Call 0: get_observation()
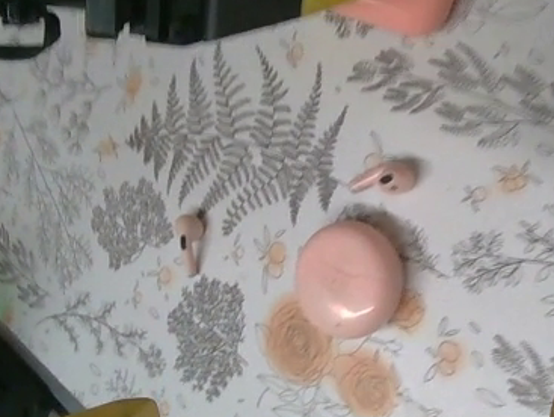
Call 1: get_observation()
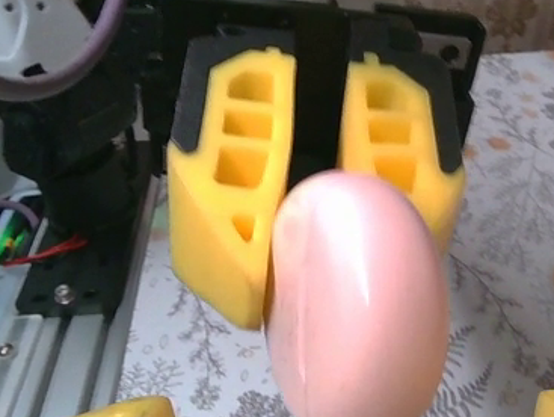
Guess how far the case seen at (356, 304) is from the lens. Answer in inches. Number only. 3.6
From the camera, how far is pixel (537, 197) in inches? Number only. 18.8
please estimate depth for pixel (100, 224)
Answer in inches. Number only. 18.5
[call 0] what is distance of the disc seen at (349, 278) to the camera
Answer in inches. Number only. 9.5
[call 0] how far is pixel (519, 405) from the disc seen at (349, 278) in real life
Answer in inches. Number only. 3.2
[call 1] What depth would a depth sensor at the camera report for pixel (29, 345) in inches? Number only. 16.4
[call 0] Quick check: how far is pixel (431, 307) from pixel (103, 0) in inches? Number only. 6.5
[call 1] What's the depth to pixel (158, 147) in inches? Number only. 7.6
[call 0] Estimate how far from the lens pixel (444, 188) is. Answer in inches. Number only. 9.4
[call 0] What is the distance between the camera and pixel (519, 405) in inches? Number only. 8.3
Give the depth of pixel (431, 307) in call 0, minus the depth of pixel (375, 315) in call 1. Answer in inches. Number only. 5.8
